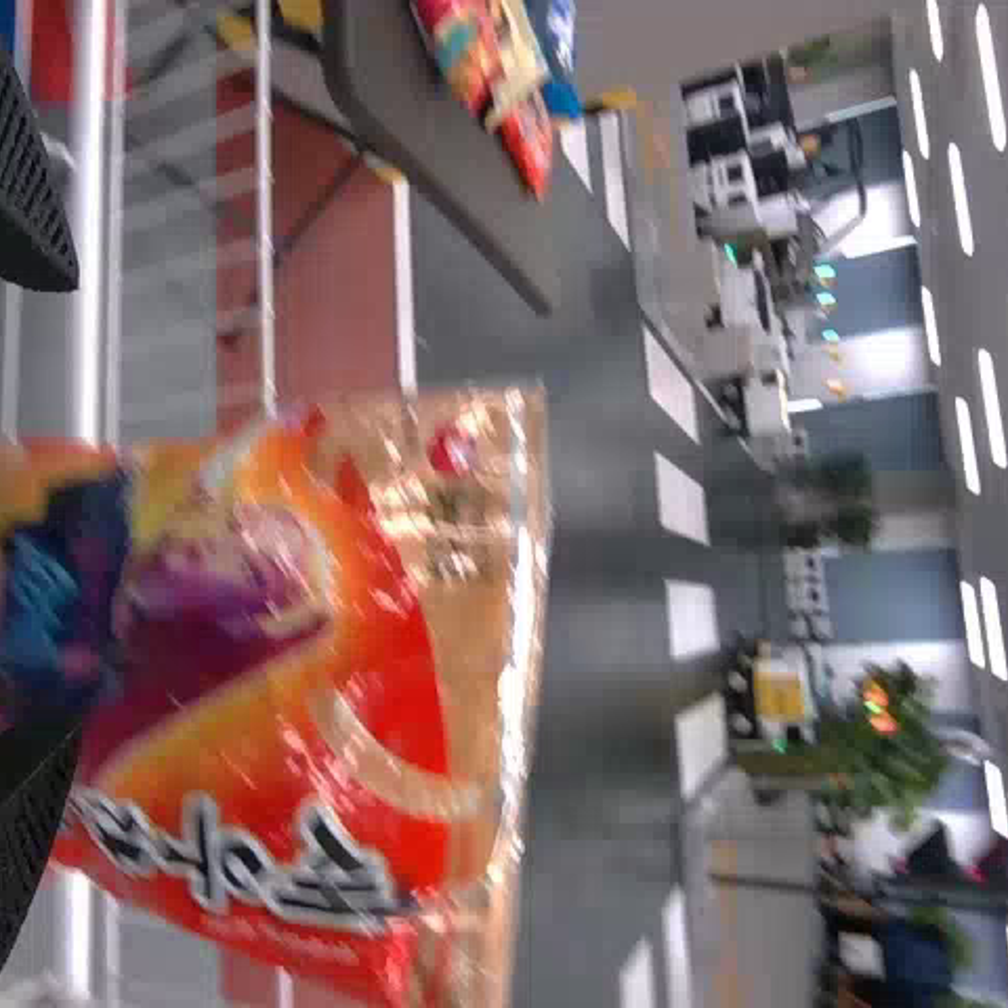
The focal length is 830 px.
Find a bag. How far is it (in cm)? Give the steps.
Position in the image: (282, 614)
Endpoints: (198, 932), (218, 438)
Size in pixels = sqrt((218 - 198)**2 + (932 - 438)**2) = 494 px
Physical size ~ 12.7 cm
Distance = focal length * physical size / size in pixels = 830 * 12.7 / 494 = 21.3 cm
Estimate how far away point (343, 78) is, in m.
0.951
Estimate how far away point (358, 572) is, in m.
0.208
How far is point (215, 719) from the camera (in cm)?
20.0
